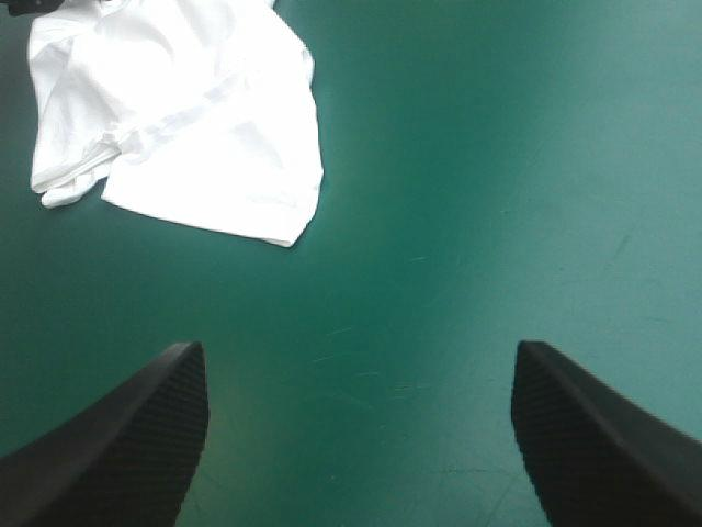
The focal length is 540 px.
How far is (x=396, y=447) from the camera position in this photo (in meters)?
0.29

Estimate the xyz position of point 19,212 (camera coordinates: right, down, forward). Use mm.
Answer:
(-286, -22, 474)

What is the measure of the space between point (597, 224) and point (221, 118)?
0.30 m

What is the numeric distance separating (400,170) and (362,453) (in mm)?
184

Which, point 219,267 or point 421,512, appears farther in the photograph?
point 219,267

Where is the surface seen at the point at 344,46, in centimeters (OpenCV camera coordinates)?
(-0.4, -15.9, 45.3)

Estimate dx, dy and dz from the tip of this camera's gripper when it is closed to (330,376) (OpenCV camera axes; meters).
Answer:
(-0.013, 0.048, 0.193)

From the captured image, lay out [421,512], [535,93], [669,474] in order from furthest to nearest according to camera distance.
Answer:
[535,93], [421,512], [669,474]

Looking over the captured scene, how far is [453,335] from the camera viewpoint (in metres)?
0.31

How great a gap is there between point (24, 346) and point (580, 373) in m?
0.41

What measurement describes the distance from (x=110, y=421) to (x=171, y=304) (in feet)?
0.99

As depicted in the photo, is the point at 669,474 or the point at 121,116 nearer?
the point at 669,474

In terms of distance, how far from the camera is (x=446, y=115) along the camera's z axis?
0.38m

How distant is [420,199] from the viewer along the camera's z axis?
35.7 centimetres

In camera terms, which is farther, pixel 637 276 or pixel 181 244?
pixel 181 244

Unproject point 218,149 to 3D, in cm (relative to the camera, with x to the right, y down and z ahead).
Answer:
(-10.5, -7.1, 43.5)

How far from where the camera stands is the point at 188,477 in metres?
0.11

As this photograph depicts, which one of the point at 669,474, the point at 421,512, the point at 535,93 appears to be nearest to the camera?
the point at 669,474

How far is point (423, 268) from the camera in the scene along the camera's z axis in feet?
1.09

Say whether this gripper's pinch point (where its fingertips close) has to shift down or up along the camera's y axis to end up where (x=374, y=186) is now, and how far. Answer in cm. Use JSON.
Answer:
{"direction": "up", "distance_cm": 6.8}

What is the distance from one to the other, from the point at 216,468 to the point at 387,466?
0.10 m

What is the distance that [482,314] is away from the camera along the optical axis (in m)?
0.31

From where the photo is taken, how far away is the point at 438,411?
0.29 m

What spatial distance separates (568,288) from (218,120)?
301 mm

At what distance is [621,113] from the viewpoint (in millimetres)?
343

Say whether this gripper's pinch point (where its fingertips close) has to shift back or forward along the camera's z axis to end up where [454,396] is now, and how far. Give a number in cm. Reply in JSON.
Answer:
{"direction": "forward", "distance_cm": 16.7}

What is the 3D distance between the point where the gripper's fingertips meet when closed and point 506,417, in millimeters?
183
